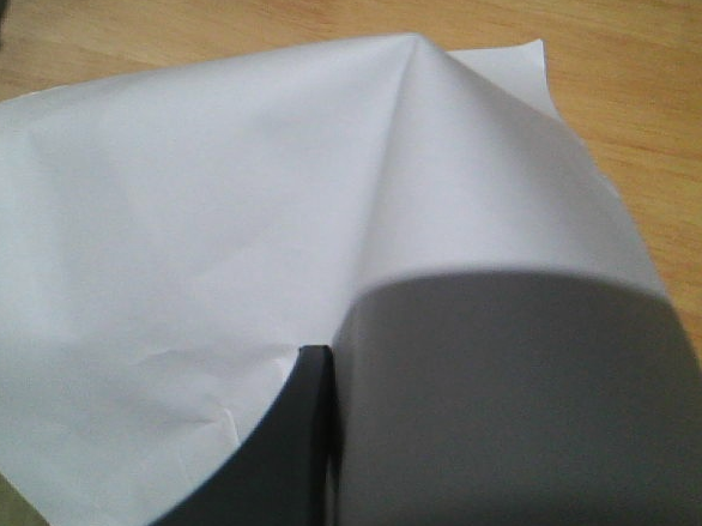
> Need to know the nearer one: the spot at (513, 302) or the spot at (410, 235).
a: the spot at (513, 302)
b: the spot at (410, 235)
a
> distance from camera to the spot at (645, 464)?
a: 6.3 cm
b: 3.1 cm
a
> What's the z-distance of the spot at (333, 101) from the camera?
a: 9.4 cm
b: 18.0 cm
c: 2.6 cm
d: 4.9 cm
b
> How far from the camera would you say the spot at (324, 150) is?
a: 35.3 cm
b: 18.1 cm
b
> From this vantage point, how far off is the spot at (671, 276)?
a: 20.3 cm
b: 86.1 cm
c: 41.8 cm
a
